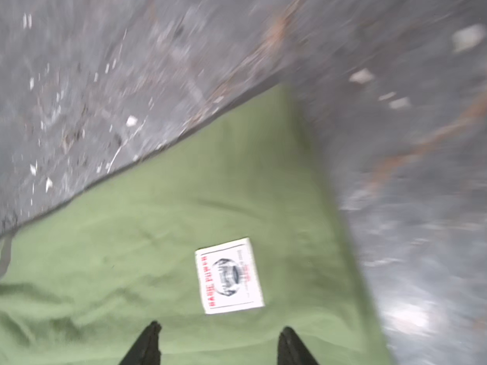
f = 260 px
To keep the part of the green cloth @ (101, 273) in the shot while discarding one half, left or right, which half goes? right
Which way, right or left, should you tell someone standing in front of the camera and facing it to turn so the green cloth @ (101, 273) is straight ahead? right
